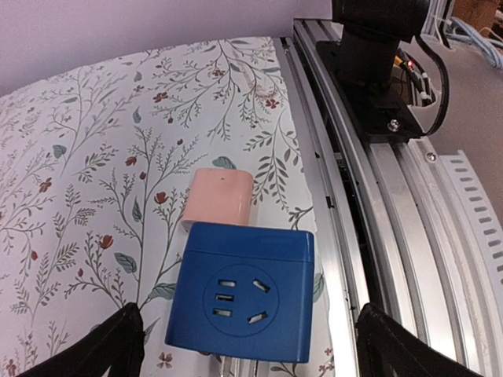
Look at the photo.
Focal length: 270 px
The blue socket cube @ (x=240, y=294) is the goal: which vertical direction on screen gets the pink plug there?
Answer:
Down.
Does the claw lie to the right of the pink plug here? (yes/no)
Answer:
Yes.
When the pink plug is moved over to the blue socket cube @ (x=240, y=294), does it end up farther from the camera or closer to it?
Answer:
Closer.
